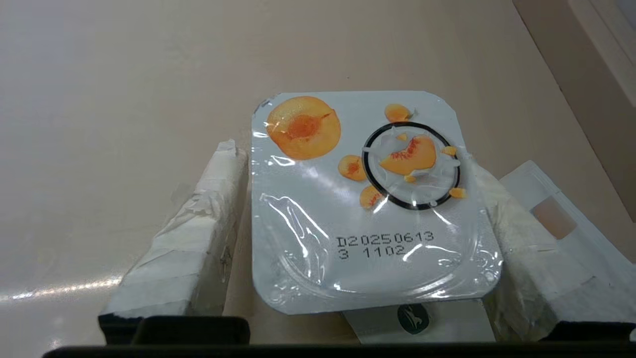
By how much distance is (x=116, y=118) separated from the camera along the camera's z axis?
0.17m

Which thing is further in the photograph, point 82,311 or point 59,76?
point 59,76

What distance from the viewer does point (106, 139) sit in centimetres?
16.0

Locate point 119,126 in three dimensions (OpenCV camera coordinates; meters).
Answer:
(-0.101, -0.027, 0.163)

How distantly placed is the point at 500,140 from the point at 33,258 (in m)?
0.23

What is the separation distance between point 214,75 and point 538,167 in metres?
0.18

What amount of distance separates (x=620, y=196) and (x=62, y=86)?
29.4cm

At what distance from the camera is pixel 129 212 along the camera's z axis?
0.479 ft

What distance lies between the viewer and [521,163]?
17.1cm

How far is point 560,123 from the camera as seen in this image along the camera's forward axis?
18.5 cm

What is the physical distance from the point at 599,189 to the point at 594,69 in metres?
0.07

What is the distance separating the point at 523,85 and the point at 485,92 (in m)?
0.03

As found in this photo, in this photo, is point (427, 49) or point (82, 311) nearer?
point (82, 311)

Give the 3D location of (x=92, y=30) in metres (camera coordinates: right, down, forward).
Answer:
(-0.133, -0.088, 0.188)

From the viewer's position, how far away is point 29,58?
176 millimetres

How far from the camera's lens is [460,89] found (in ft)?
0.63

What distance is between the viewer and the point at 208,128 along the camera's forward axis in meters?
0.17

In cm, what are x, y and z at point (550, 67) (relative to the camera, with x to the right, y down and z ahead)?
(14.1, -6.9, 19.6)

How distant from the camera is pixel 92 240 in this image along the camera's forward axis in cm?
13.9

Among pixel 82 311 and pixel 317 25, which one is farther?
pixel 317 25

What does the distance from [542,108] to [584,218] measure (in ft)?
0.22
